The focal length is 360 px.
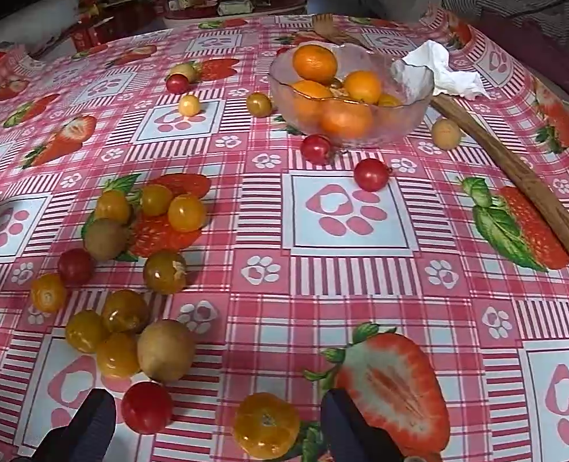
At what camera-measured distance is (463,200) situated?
0.218 m

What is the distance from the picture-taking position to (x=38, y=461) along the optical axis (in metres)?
0.055

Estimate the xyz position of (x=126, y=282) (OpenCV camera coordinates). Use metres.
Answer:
(-0.085, 0.026, 0.176)

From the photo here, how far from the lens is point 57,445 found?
63mm

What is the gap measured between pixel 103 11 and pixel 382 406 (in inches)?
146.69

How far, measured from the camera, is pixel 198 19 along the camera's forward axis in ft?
4.624

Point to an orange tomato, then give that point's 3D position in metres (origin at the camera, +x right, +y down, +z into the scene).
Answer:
(264, 424), at (-0.005, 0.068, 0.112)

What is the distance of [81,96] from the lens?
1.229 feet

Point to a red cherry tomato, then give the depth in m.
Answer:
(145, 407), 0.115 m

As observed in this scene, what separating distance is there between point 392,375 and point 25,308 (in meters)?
0.204

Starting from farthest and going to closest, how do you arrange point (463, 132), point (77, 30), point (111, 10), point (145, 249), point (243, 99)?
point (111, 10) → point (77, 30) → point (243, 99) → point (463, 132) → point (145, 249)

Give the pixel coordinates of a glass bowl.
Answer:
(410, 112)

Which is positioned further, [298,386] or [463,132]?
[463,132]

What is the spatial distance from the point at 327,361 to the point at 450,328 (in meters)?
0.065

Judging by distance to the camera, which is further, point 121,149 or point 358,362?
point 121,149

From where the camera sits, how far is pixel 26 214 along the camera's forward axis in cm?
22.3

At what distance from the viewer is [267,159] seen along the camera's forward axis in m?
0.244

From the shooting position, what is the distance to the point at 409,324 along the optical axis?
15.7 cm

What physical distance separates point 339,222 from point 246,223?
5.3 centimetres

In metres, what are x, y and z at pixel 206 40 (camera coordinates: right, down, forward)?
(-0.099, -0.292, 0.469)
